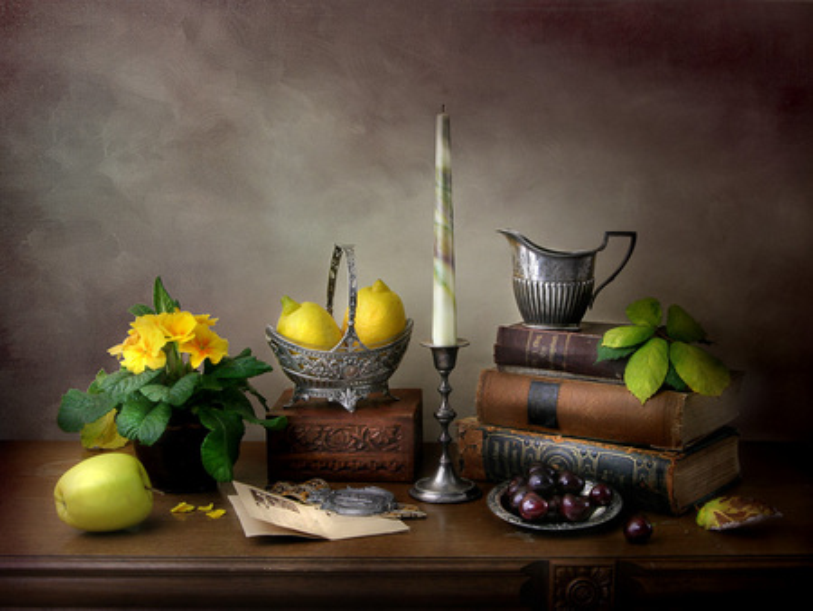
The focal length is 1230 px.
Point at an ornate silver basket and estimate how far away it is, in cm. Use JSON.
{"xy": [342, 358], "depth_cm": 127.5}
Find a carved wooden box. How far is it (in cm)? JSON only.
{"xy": [347, 440], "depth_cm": 126.7}
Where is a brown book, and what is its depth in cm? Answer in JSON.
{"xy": [606, 463], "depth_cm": 120.4}
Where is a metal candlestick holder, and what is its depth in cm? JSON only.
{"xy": [445, 416], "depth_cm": 122.8}
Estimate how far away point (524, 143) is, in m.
1.42
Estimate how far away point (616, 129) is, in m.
1.42
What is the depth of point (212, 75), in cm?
141.9
